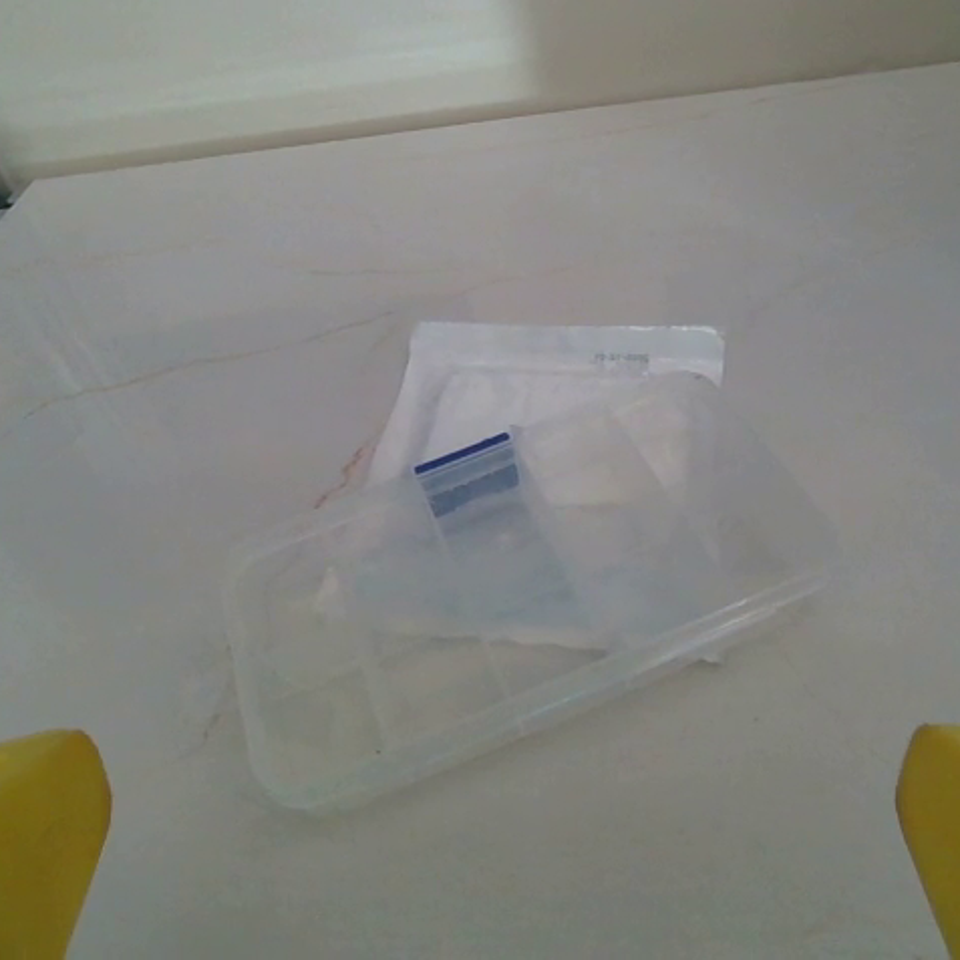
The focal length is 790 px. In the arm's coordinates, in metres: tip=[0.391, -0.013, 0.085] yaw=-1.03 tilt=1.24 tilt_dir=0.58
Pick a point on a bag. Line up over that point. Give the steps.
Bag: pixel (626, 355)
Going straight down, the gripper lands at: (542, 939)
Gap right in the picture ≈ 0.034 m
Gap up in the picture ≈ 0.151 m
Picture right, in the arm's axes = (cos(yaw), sin(yaw)) = (cos(-1.03), sin(-1.03)) = (0.515, -0.857)
Picture up, in the arm's axes = (-sin(yaw), cos(yaw)) = (0.857, 0.515)
Move = gap right × picture right + gap up × picture up = 0.034 × (0.515, -0.857) + 0.151 × (0.857, 0.515) = (0.147, 0.049) m
New position = tip + move = (0.391, -0.013) + (0.147, 0.049) = (0.538, 0.036) m
Length of the move = √(0.147² + 0.049²) = 0.155 m
Lined up before the move (within 0.02 m)? 0.155 ≥ 0.02, so no
